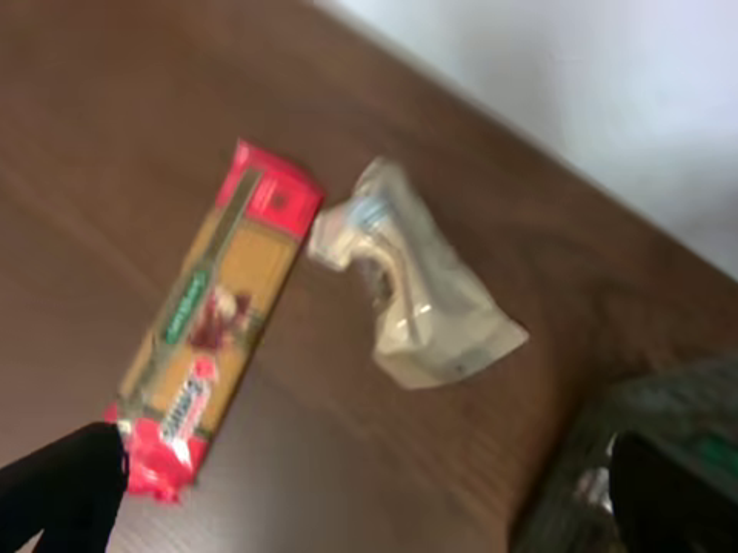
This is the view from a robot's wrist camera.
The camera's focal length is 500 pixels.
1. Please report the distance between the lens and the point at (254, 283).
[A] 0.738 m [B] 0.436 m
B
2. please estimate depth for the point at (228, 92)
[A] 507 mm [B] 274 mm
A
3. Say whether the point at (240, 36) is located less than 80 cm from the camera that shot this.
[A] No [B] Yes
B
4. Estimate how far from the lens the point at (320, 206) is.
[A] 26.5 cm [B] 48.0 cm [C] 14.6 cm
B
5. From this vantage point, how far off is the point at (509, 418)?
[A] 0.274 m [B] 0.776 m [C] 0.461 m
C
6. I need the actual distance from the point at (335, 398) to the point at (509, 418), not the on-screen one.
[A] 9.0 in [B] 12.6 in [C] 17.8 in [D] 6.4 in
D
